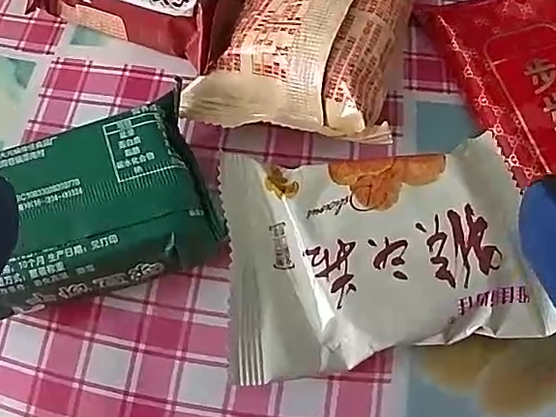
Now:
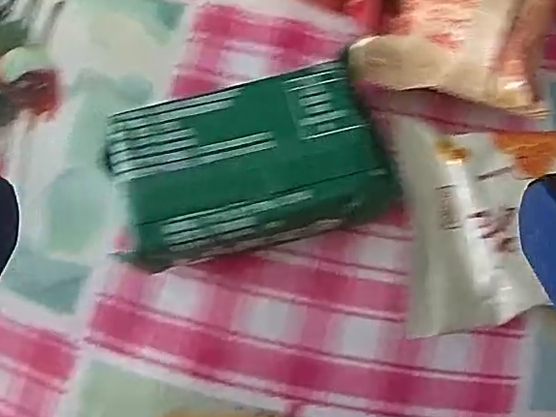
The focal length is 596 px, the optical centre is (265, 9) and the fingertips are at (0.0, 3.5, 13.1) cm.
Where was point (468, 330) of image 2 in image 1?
[315, 375]
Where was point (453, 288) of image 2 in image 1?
[289, 331]
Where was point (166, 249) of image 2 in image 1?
out of view
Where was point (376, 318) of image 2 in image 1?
[213, 364]
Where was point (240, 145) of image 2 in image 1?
[55, 192]
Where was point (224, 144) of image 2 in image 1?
[40, 191]
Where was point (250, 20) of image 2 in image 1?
[97, 72]
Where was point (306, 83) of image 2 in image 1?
[122, 126]
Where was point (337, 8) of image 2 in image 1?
[176, 50]
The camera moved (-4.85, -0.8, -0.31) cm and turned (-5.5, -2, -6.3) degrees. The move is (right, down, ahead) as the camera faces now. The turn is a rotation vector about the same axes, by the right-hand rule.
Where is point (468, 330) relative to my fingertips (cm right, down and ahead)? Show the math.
In image 1: (315, 375)
Lens distortion: too large to triangulate
Depth by eye ~ 13.9 cm
Right of the camera ~ 5.6 cm
Down from the camera ~ 8.8 cm
Offset = (right, down, depth) - fingertips = (5.6, 8.8, 13.9) - (0.0, 3.5, 13.1) = (5.6, 5.3, 0.8) cm
Between the fingers? no
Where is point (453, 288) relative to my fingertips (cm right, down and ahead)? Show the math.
In image 1: (289, 331)
Lens distortion: too large to triangulate
Depth by eye ~ 14.3 cm
Right of the camera ~ 5.1 cm
Down from the camera ~ 7.6 cm
Offset = (right, down, depth) - fingertips = (5.1, 7.6, 14.3) - (0.0, 3.5, 13.1) = (5.1, 4.1, 1.2) cm
Between the fingers? no
